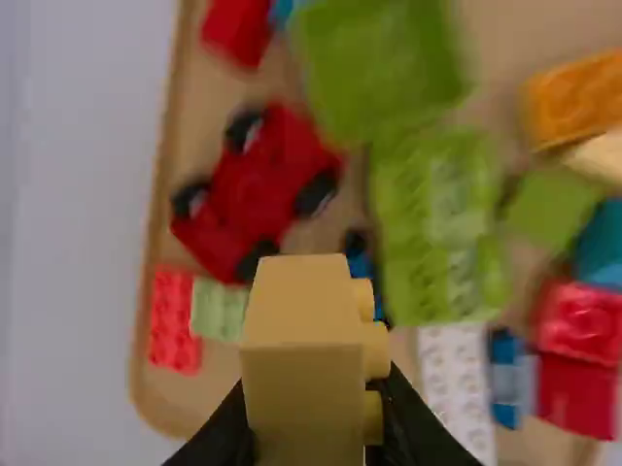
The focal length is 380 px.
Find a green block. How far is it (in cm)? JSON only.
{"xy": [437, 224], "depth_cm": 17.5}
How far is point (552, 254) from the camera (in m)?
0.19
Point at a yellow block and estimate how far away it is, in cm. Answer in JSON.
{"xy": [302, 329], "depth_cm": 5.8}
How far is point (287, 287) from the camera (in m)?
0.07
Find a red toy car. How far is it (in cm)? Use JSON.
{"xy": [249, 189], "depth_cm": 19.0}
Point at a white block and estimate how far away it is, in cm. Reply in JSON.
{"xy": [458, 388], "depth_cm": 19.4}
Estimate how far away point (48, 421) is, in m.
0.28
